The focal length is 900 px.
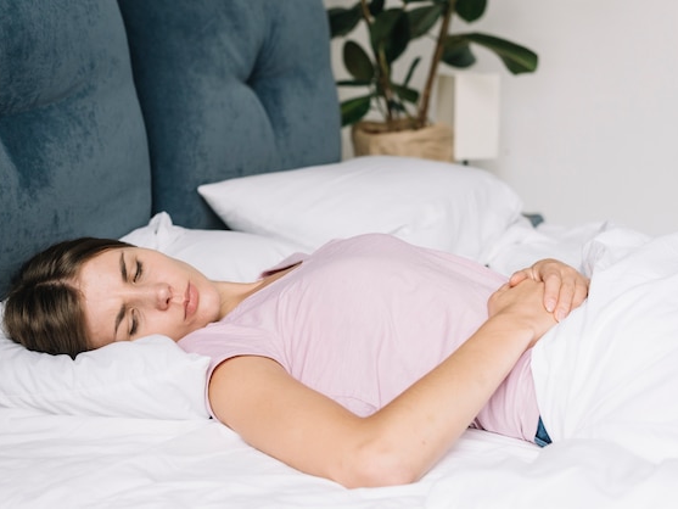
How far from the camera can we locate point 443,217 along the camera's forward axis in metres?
1.89

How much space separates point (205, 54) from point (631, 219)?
1793 mm

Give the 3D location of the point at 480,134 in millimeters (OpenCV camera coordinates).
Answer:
(468, -398, 2981)

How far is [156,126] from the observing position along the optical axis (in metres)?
1.91

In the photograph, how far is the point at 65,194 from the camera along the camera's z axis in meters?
1.55

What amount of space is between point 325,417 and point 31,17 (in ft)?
2.88

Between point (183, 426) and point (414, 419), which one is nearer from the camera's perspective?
point (414, 419)

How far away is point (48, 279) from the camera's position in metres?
1.33

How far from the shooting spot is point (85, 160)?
63.1 inches

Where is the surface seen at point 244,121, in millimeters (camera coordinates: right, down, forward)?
(-210, -295, 1998)

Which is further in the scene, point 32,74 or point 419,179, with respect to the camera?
point 419,179

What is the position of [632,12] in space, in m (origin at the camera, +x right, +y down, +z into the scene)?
(0.97, -0.80, 2.96)

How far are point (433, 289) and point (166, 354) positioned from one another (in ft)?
1.24

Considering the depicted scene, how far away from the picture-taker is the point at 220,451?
1151 millimetres

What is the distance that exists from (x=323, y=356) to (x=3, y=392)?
0.45 m

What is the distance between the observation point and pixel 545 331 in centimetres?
119

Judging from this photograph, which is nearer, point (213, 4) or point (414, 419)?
point (414, 419)

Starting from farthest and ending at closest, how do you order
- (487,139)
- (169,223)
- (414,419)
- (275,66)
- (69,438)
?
(487,139) > (275,66) > (169,223) > (69,438) > (414,419)

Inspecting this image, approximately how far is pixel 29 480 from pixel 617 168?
249 centimetres

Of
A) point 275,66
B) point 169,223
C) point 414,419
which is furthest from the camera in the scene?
point 275,66

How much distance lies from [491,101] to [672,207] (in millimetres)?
708

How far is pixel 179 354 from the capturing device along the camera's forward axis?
119 centimetres

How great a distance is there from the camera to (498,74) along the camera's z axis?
3051 millimetres
